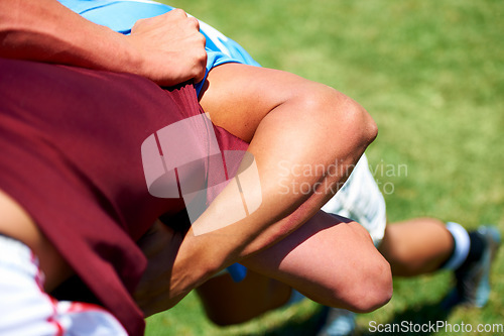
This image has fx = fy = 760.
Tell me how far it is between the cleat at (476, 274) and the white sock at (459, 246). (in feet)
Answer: 0.3 feet
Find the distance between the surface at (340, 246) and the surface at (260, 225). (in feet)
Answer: 0.5 feet
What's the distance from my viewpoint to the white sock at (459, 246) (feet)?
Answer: 7.0 feet
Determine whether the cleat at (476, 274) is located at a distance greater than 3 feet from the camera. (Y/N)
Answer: Y
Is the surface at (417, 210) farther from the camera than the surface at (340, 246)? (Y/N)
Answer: Y
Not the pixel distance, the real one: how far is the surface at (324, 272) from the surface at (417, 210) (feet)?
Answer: 3.7 feet
